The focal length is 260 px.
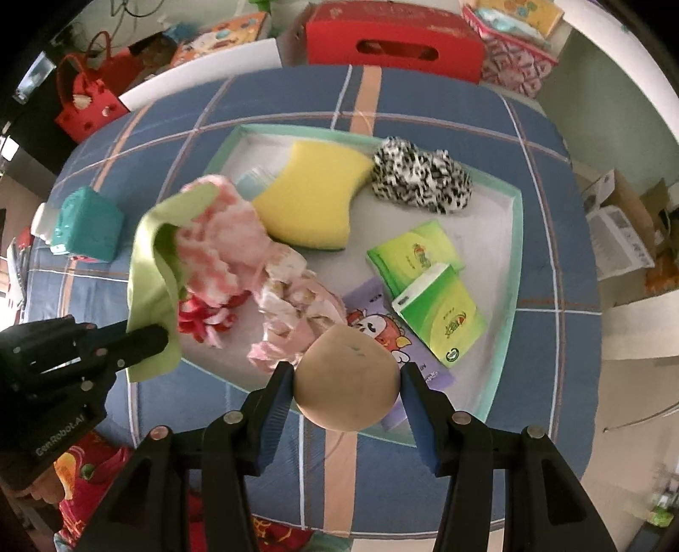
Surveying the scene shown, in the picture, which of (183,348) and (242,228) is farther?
(183,348)

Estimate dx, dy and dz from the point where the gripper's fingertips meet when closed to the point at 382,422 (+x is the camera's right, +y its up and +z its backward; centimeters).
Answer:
(2.8, -5.5, -4.9)

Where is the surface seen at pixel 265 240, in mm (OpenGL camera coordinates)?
(-56, 43, -178)

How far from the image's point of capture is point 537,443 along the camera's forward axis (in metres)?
0.055

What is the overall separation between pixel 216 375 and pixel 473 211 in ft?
0.862

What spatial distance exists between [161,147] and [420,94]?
0.366 meters

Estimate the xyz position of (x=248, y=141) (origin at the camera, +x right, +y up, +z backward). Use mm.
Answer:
(-105, 173, -233)

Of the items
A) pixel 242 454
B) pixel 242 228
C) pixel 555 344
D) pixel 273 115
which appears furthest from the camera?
pixel 273 115

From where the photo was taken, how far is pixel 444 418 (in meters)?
0.077

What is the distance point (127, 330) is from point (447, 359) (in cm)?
21.0

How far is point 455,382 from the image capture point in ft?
0.625

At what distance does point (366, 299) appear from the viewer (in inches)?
7.32

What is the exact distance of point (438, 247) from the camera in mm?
185

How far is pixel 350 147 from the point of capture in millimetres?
214

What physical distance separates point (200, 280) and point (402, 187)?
6.75 inches

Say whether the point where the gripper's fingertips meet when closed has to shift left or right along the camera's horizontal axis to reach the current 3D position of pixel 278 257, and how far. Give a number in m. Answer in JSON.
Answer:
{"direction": "left", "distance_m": 0.047}

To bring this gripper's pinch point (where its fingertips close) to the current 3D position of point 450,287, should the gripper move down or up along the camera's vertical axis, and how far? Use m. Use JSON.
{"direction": "up", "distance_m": 0.045}

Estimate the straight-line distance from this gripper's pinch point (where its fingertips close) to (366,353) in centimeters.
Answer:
2.6

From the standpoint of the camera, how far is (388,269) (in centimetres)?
18.4

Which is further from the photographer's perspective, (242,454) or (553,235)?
(553,235)

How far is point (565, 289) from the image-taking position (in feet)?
0.638

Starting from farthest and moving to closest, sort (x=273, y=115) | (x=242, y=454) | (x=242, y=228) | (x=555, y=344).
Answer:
1. (x=273, y=115)
2. (x=555, y=344)
3. (x=242, y=228)
4. (x=242, y=454)

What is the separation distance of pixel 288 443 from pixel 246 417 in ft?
0.457

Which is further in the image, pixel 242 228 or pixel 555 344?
pixel 555 344

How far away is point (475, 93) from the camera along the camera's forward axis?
10.01 inches

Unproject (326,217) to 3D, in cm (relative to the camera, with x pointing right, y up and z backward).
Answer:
(-1.2, 5.7, -17.5)

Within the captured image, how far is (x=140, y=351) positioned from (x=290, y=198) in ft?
0.472
